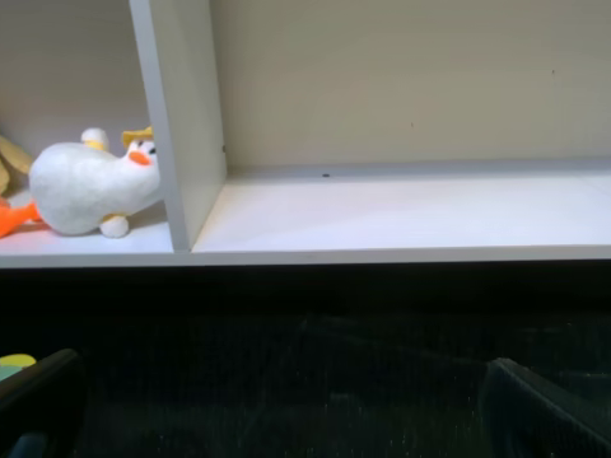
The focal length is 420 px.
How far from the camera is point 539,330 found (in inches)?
13.18

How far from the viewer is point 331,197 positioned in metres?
0.406

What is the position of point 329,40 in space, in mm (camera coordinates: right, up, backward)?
(23, 192, -425)

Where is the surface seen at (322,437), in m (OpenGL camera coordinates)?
(0.011, -0.134, -0.264)

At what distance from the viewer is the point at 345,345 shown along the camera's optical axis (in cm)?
32.9

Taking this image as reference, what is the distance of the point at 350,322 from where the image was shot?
34.8 cm

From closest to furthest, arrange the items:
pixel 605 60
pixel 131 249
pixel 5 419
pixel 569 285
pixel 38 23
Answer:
pixel 5 419, pixel 131 249, pixel 569 285, pixel 38 23, pixel 605 60

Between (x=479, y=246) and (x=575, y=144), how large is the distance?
26.4 centimetres

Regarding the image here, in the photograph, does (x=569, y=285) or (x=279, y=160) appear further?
(x=279, y=160)

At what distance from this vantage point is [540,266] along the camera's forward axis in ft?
1.184

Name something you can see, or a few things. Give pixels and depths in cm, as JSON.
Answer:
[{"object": "white duck plush", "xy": [89, 185], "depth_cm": 31.6}, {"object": "shelf divider", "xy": [178, 127], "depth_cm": 30.2}]

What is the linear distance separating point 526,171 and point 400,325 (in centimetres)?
24.2

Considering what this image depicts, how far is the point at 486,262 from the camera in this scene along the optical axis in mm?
360

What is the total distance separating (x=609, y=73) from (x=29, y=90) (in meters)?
0.613

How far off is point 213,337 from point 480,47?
38.8 centimetres

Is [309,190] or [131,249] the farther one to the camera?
[309,190]

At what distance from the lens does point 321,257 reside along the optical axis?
0.321 meters

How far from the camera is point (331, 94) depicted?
1.471 feet
